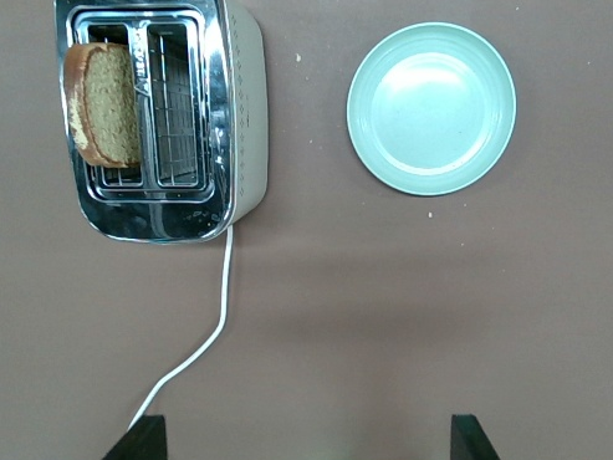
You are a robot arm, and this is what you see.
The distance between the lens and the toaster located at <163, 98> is 45.6 cm.
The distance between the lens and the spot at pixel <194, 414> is 70.8 cm.
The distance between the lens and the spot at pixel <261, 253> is 64.6 cm.
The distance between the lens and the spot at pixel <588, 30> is 54.8 cm.
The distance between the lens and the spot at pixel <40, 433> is 74.3 cm.
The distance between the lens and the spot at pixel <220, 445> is 71.5 cm.
